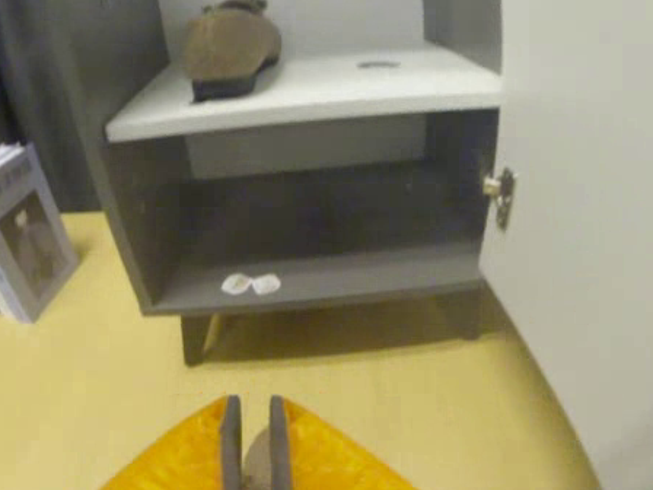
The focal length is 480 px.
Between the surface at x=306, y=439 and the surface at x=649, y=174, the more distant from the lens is the surface at x=649, y=174.
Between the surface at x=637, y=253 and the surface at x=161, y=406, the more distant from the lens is the surface at x=161, y=406.
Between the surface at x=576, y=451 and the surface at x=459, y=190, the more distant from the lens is the surface at x=459, y=190.
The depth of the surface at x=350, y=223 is 58cm.
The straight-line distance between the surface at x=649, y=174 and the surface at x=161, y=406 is 50cm.
